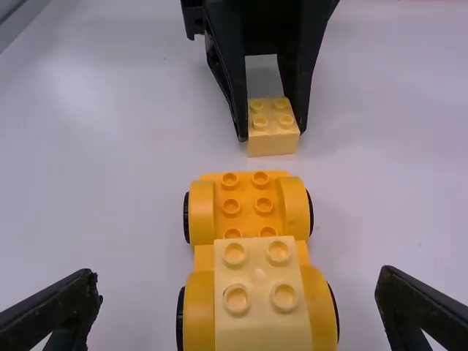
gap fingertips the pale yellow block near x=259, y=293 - 0.011 meters.
